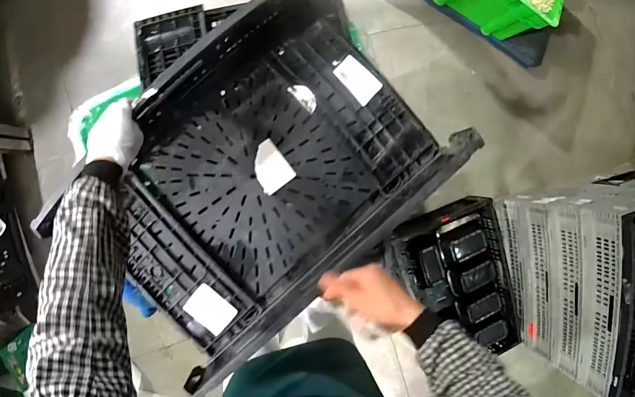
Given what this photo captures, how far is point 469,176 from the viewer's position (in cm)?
141.4

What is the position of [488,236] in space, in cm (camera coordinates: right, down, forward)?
(59.9, 11.8, 123.9)

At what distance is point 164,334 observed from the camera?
124.7cm

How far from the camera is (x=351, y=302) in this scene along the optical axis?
46.7 centimetres

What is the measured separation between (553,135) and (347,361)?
53.71 inches

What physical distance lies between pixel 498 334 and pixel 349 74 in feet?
3.934

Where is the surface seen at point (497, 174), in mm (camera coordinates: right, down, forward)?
(721, -118, 1425)

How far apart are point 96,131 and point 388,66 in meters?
1.073

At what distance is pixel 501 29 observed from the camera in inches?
43.61

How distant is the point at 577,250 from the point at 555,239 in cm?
10.2

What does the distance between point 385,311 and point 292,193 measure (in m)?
0.291

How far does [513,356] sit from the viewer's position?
1567 millimetres

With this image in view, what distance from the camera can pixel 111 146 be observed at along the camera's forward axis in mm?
414

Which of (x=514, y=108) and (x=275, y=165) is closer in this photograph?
(x=275, y=165)

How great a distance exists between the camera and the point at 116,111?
0.440 m

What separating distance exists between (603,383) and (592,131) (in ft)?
3.838

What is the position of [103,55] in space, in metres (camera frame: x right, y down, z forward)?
(-0.717, -0.519, 1.099)

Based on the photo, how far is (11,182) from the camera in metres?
0.987

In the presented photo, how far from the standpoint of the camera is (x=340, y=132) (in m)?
0.654
